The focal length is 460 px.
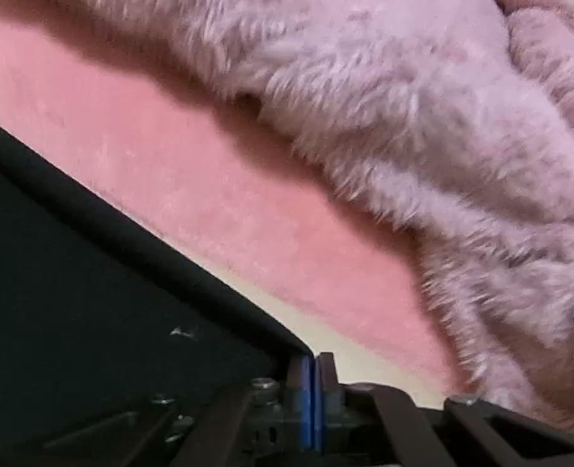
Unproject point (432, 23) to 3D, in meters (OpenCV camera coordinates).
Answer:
(0.091, -0.136, 0.265)

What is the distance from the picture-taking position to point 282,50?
8.72 inches

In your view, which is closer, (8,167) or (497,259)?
(8,167)

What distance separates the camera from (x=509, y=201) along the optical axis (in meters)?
0.24

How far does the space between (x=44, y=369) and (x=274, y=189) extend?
157 millimetres

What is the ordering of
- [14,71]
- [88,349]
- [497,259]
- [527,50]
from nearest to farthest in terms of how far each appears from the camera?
[88,349], [14,71], [497,259], [527,50]

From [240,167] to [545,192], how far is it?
0.558ft

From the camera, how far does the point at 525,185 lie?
23.0 cm

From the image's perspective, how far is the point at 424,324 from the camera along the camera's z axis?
0.26m

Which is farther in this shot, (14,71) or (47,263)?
(14,71)

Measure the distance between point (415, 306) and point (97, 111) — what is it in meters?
0.21

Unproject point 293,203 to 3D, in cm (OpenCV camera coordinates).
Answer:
(0.4, -1.6, 25.6)

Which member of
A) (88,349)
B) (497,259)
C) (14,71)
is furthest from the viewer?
(497,259)

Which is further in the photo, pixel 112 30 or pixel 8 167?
pixel 112 30

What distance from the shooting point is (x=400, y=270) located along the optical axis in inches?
10.56

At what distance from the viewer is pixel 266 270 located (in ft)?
0.77

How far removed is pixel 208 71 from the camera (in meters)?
0.24

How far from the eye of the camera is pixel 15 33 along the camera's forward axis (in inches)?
8.31

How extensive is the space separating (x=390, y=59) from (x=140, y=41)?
5.32 inches

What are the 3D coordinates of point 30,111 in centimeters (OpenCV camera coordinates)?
(-13.2, -6.3, 20.7)

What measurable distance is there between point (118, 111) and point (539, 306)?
25.3 cm

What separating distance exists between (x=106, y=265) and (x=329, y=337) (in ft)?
0.39

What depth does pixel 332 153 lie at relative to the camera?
25.1 cm
